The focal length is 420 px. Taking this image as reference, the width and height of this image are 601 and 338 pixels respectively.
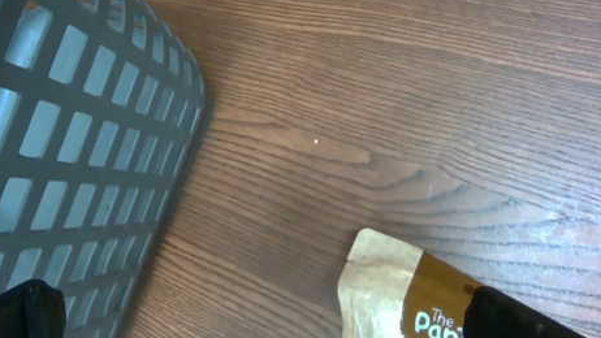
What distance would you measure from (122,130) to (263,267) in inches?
6.36

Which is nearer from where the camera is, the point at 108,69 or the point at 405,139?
the point at 108,69

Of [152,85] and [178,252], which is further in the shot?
[178,252]

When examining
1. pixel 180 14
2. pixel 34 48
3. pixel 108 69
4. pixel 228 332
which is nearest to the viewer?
pixel 34 48

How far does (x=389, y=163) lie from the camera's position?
1.064 ft

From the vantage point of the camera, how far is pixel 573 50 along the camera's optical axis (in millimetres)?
304

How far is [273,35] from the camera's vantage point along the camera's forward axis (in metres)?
0.360

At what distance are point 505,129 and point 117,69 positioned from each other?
25.8 centimetres

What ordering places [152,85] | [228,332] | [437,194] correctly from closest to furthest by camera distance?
[152,85], [437,194], [228,332]

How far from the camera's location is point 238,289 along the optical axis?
342mm

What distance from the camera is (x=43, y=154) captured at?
18.2cm

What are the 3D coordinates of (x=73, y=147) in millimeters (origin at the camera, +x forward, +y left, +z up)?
(200, 113, 11)

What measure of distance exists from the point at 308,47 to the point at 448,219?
172 mm

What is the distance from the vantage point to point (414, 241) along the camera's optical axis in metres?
0.314

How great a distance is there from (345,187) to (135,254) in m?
0.165

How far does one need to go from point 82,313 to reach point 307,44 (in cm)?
26.2

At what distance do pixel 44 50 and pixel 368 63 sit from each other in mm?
238

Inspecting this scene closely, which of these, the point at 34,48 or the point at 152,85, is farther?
the point at 152,85

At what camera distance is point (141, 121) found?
0.819ft

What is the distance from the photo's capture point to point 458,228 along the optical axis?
0.308m

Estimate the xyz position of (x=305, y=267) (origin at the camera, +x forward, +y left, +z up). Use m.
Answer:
(0.330, -0.003, -0.076)

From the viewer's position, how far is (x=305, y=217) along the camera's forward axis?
335 millimetres

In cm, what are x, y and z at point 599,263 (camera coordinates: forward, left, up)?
(28.6, -18.8, -6.0)
